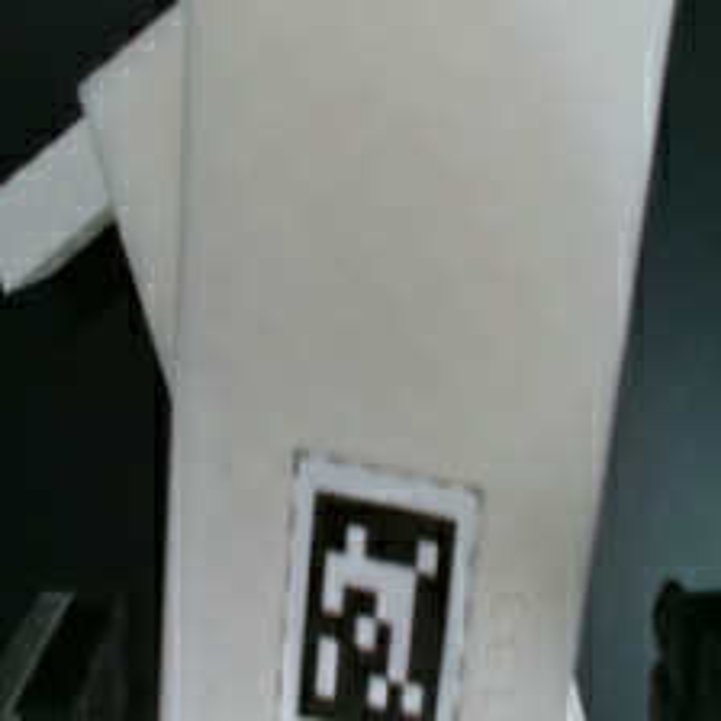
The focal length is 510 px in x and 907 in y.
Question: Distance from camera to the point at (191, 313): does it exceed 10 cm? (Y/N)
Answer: N.

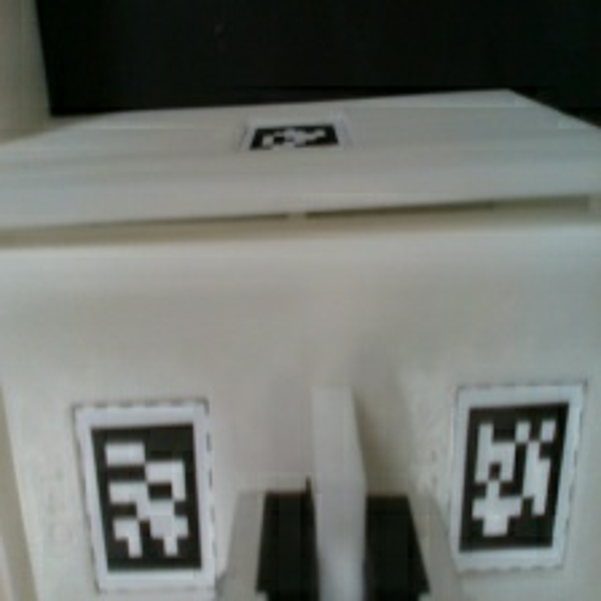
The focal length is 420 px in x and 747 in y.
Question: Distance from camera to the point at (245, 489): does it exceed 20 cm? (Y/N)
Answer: N.

